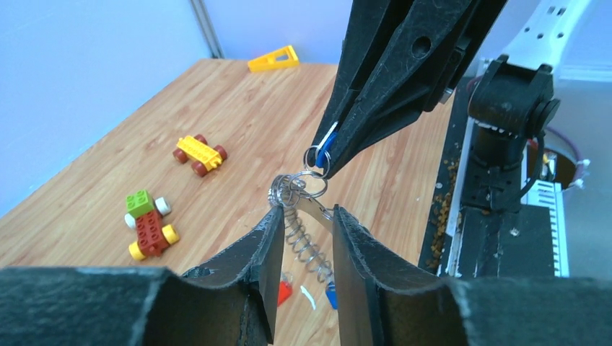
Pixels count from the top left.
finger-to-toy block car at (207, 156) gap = 43 cm
